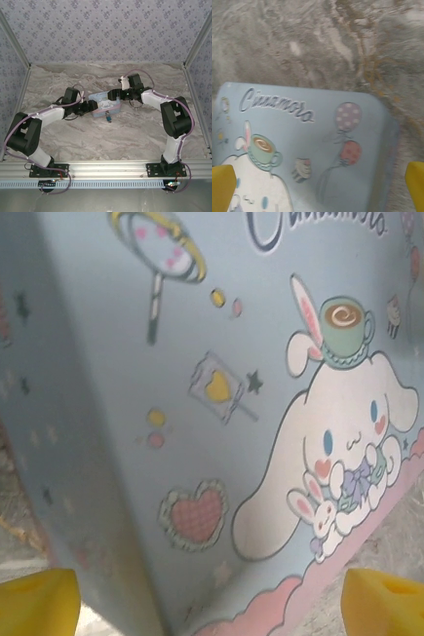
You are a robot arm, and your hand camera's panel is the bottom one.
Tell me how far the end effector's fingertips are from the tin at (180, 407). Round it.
Approximately 0.05 meters.
